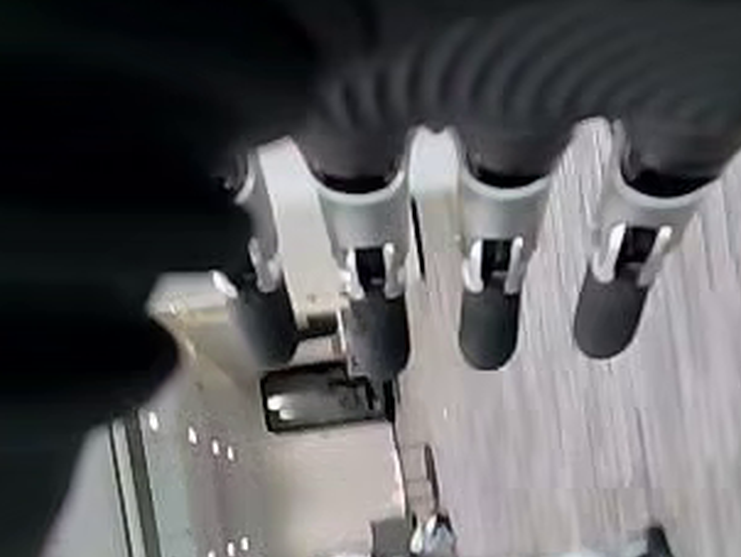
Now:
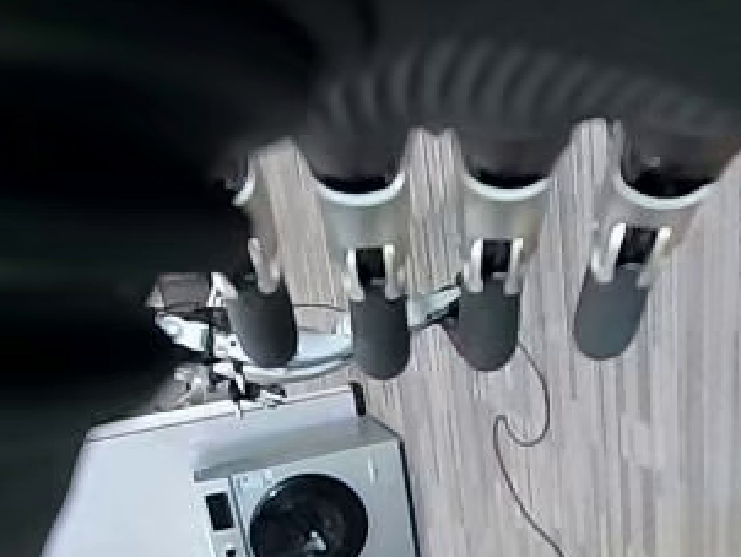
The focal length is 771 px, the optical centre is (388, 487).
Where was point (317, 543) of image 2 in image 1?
out of view
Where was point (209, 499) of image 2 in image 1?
out of view
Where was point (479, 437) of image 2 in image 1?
out of view
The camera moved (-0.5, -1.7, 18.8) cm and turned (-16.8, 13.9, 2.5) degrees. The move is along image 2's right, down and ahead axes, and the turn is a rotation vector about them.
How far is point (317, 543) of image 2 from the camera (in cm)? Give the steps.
Match in image 1: out of view, so can't triangulate
Depth by eye ≈ 231.7 cm
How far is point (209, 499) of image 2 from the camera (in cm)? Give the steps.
Match in image 1: out of view, so can't triangulate
Depth by eye ≈ 219.7 cm
